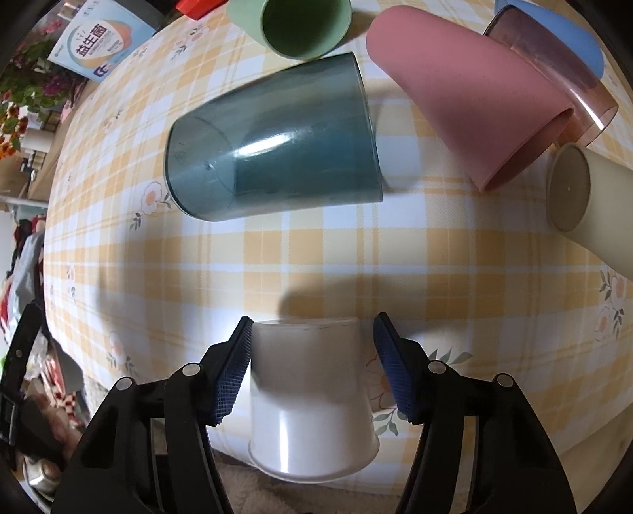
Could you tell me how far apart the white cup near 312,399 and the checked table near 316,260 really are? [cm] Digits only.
7.2
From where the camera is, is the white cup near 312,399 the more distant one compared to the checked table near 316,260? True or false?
false
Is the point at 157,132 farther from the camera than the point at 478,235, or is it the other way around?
point at 157,132
